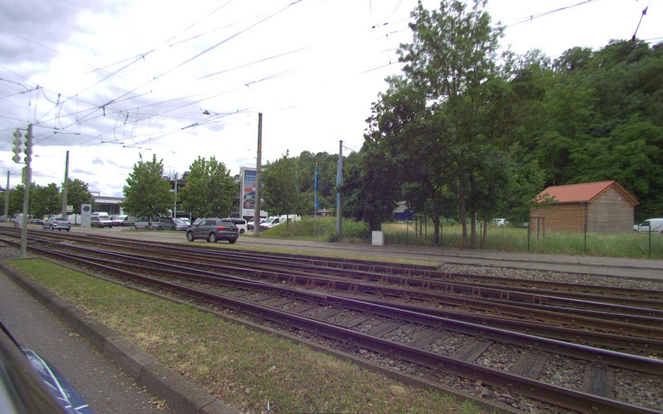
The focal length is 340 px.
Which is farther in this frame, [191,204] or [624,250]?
[191,204]

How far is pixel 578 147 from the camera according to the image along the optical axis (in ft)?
159

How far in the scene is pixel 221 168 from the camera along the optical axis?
3883cm

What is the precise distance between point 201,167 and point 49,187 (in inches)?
1915

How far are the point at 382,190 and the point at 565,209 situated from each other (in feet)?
60.7

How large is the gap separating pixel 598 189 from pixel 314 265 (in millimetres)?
29255

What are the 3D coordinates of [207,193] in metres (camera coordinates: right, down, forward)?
(-12.53, -1.33, 36.38)

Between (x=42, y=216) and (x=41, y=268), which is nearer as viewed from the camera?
(x=41, y=268)

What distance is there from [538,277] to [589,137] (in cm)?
5140

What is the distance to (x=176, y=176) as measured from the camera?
196 feet

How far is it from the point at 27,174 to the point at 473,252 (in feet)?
67.5

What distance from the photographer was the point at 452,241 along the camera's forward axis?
2227cm

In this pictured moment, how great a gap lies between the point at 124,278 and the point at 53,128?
43.2 ft

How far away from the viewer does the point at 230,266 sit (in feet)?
38.0

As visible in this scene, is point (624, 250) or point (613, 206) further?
point (613, 206)

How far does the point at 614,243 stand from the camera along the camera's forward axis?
1848cm

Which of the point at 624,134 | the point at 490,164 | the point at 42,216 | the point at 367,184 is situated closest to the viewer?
the point at 490,164

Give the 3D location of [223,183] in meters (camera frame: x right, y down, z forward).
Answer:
(-11.07, -2.39, 37.10)

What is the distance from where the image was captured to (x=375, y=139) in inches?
903

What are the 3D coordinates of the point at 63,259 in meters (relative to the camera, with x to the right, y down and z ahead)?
(-9.69, 1.92, 12.68)

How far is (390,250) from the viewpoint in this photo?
20864 millimetres

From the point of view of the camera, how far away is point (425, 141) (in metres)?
17.6

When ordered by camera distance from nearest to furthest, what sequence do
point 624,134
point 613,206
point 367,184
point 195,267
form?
1. point 195,267
2. point 367,184
3. point 613,206
4. point 624,134
